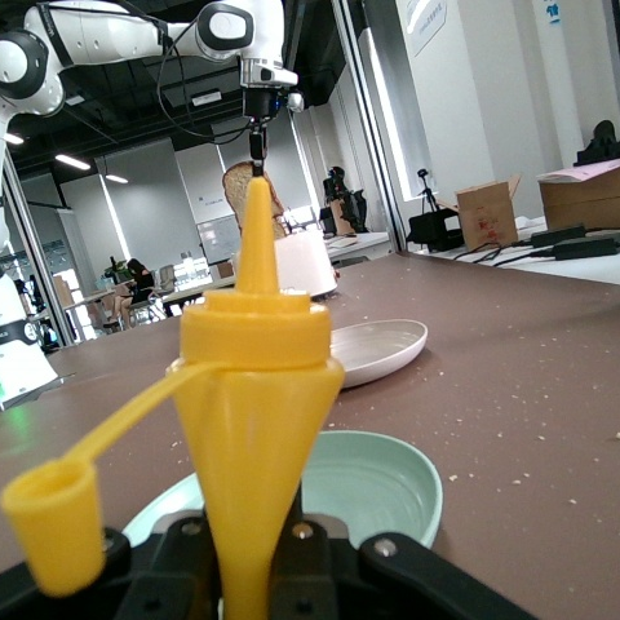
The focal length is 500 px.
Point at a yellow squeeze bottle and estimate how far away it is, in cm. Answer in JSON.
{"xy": [253, 416], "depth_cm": 11.0}
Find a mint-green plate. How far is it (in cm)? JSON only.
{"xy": [371, 481], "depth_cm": 32.5}
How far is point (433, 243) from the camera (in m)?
1.552
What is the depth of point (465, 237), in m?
1.332
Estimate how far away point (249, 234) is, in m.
0.123
